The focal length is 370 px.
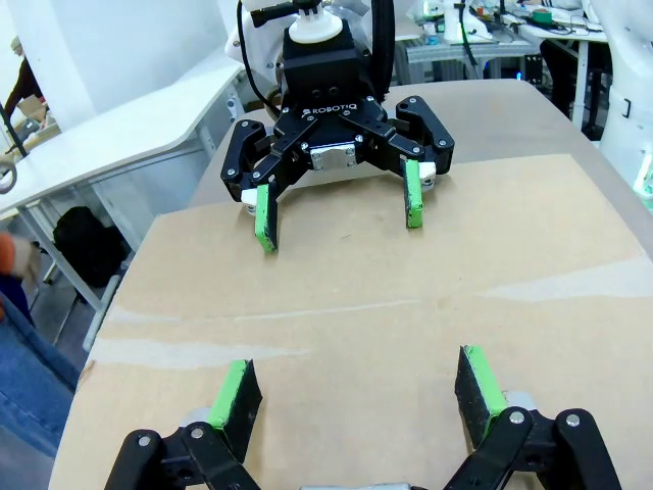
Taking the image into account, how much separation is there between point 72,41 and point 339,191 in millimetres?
1676

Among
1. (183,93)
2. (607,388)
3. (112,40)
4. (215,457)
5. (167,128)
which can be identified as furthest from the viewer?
(112,40)

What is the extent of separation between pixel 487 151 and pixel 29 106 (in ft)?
8.316

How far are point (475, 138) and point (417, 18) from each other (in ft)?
5.083

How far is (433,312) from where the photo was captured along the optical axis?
0.167 meters

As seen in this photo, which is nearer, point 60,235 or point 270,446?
point 270,446

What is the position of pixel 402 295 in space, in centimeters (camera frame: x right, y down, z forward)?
(3.7, 2.2, 17.8)

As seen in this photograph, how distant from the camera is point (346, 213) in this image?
24.7 cm

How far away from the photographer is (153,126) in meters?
0.823

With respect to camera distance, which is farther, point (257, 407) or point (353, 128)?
point (353, 128)

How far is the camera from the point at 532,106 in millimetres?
518

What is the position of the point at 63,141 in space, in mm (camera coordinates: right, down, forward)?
(-968, -402, 1081)

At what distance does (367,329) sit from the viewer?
0.554 feet

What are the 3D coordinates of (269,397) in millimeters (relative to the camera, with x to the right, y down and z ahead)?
(-25, 64, 152)

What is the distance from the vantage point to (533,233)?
18.6 cm

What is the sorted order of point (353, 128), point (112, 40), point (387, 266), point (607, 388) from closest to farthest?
point (607, 388) → point (387, 266) → point (353, 128) → point (112, 40)

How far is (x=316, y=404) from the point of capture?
14.6 centimetres

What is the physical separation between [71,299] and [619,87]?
2.575m

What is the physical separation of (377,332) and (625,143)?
0.603 meters

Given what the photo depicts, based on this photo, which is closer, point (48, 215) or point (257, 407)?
point (257, 407)

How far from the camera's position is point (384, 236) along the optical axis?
224mm

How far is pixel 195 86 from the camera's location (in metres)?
1.014

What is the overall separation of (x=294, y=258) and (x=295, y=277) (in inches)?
0.60
